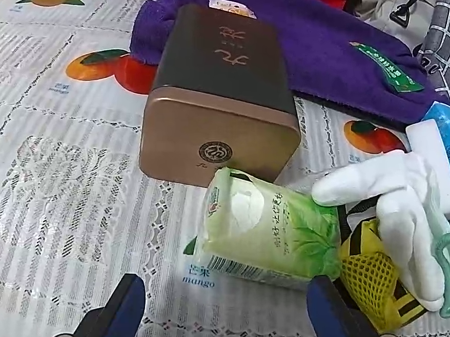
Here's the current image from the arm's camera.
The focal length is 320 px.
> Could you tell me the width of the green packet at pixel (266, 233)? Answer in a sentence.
I'd say 52 millimetres.
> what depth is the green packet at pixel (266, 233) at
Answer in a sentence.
The green packet at pixel (266, 233) sits about 154 millimetres away.
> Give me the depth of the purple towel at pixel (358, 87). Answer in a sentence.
The depth is 256 millimetres.
